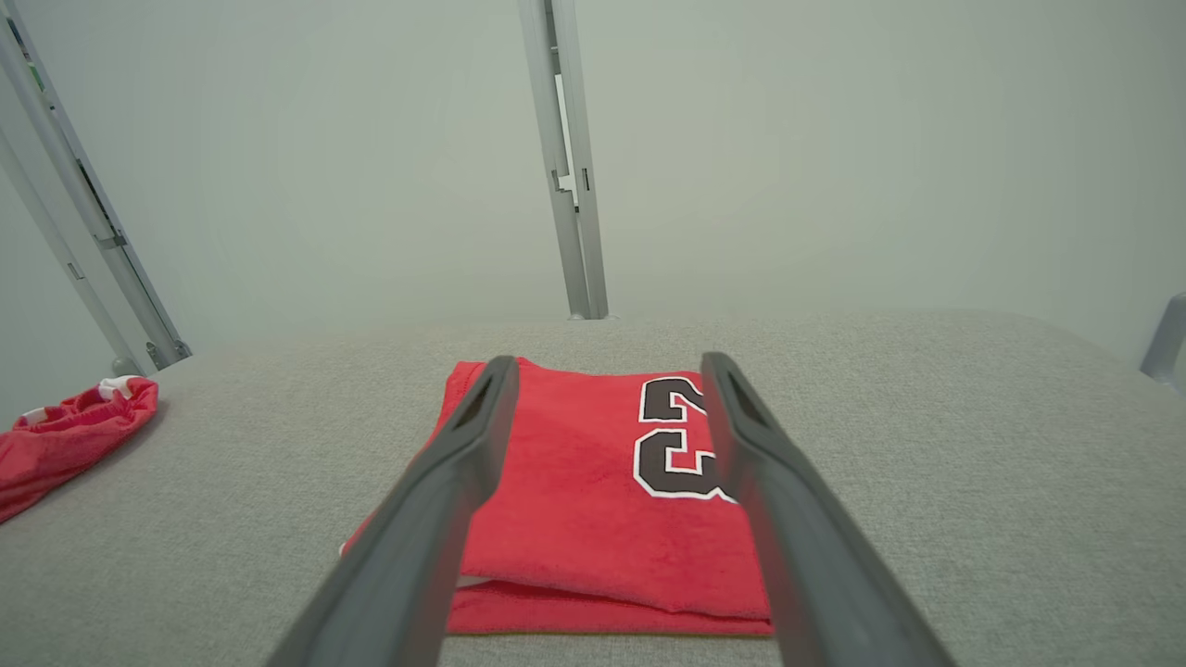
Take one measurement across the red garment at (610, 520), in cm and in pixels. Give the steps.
Physical size ≈ 15.2 cm
Opposite edges: (610, 631), (611, 376)
Size in pixels = √((611 - 610)² + (631 - 376)²) = 255 px
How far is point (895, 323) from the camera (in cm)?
43.8
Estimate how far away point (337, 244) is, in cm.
90.7
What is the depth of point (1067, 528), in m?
0.22
